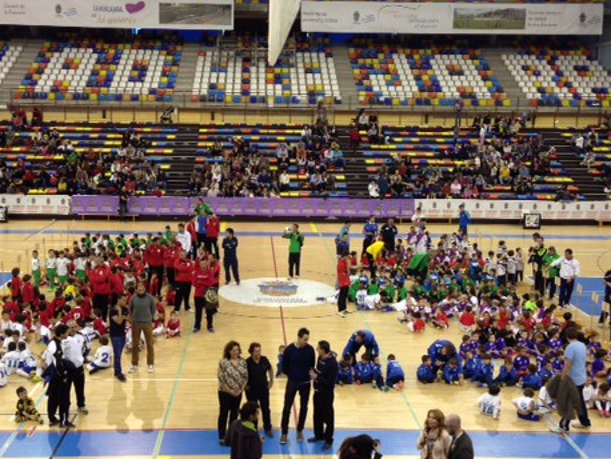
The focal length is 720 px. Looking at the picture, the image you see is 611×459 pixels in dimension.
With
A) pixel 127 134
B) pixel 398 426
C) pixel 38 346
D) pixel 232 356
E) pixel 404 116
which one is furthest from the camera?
pixel 404 116

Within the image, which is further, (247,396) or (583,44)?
(583,44)

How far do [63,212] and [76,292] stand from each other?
50.2 feet

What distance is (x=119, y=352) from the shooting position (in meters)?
12.7

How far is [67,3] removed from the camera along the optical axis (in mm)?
42527

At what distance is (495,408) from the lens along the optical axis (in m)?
11.8

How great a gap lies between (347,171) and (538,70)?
1773 cm

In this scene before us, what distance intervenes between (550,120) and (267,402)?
37160 mm

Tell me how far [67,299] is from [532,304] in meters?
10.6

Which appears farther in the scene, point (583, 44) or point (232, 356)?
point (583, 44)

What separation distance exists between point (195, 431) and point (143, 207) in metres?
20.7

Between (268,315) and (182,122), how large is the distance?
85.3ft

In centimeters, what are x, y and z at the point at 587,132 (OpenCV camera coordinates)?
(1506, -519, 3933)

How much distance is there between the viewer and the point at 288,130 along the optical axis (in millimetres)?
38805

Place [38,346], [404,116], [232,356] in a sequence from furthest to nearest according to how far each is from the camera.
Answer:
[404,116], [38,346], [232,356]

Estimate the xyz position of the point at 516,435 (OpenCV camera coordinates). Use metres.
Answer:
(3.18, 3.10, 11.20)

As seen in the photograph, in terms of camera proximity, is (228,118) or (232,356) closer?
(232,356)

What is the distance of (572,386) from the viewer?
36.0ft

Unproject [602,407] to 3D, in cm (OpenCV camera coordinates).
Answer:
(483, 290, 1217)

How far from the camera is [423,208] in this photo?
31664 mm

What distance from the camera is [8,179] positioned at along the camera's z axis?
103 ft

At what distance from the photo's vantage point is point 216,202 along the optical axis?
31348 mm

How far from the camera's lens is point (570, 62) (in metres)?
46.7
